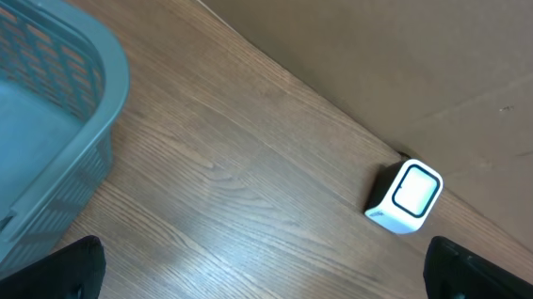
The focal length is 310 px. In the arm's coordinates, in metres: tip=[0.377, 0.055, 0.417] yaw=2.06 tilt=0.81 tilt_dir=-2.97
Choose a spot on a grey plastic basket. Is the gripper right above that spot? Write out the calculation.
Grey plastic basket: at (37, 50)
Going straight down, the gripper lands at: (173, 243)
Gap right in the picture ~ -0.167 m
Gap up in the picture ~ 0.191 m
Picture right, in the arm's axes = (cos(yaw), sin(yaw)) = (cos(2.06), sin(2.06)) = (-0.470, 0.883)
Picture up, in the arm's axes = (-sin(yaw), cos(yaw)) = (-0.883, -0.470)
Move = gap right * picture right + gap up * picture up = -0.167 * (-0.470, 0.883) + 0.191 * (-0.883, -0.470) = (-0.090, -0.237) m
Goal = tip + move = (0.377, 0.055) + (-0.090, -0.237) = (0.287, -0.182) m
Length of the move = sqrt((-0.090)**2 + (-0.237)**2) = 0.254 m
Lined up (within 0.02 m)? 0.254 >= 0.02, so no
